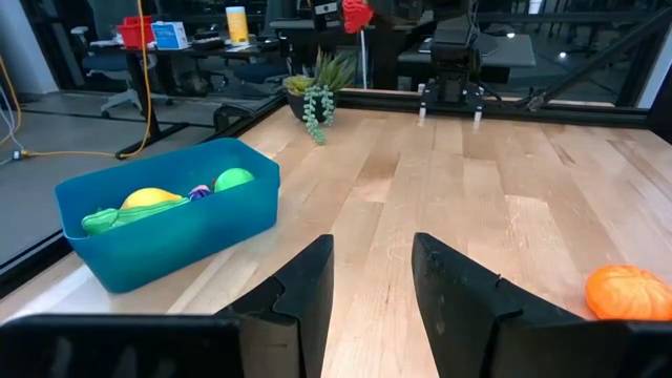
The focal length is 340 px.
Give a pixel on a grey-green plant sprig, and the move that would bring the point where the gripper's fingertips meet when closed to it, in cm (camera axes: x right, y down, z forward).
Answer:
[320, 88], offset (-4.4, -20.7, 50.5)

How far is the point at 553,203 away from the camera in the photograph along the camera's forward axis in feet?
1.305

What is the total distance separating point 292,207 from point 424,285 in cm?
31.7

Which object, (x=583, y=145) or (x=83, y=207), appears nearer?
(x=83, y=207)

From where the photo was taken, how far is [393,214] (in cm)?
38.2

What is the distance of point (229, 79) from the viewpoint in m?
3.525

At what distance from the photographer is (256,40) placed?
7.078ft

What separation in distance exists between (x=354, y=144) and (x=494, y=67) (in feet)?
1.771

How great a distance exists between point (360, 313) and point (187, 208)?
16.8 cm

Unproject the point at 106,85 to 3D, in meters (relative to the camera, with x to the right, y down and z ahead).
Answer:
(-2.603, -1.197, 3.765)

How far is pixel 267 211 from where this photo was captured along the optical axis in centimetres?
35.0

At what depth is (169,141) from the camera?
2.770 meters

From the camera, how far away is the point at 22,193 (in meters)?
2.069

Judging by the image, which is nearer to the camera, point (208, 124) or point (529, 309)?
point (529, 309)

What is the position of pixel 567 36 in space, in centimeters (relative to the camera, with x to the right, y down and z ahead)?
(215.7, -147.8, 317.8)

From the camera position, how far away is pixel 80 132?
115.92 inches

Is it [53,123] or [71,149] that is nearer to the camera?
[71,149]

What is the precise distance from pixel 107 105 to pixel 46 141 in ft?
2.361
